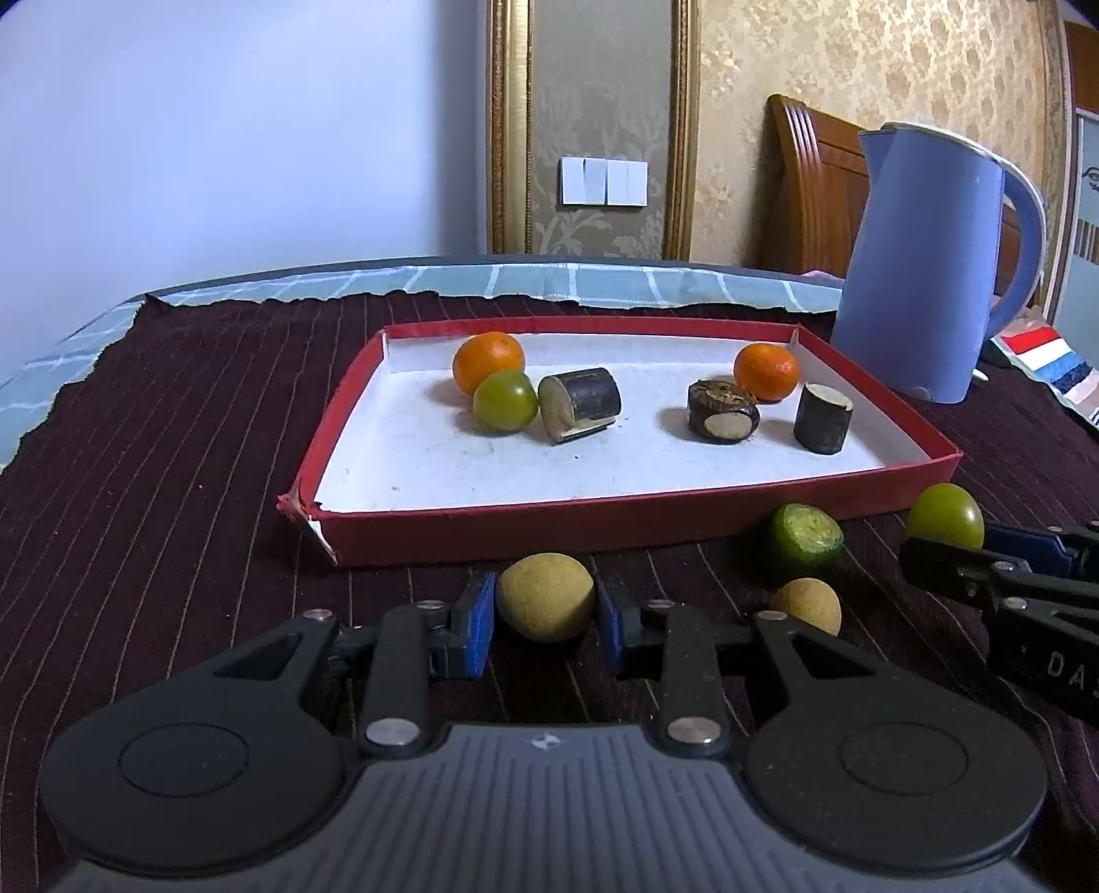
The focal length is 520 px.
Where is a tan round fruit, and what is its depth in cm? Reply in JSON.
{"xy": [545, 596], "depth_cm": 13.9}
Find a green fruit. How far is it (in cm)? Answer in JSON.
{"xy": [505, 401], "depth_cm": 26.7}
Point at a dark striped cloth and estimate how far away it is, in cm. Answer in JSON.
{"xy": [172, 481], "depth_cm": 23.6}
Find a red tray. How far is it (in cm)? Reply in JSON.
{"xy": [619, 526], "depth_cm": 19.2}
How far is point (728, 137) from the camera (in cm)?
90.8
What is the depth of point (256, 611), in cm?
17.3
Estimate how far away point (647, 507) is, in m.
0.186
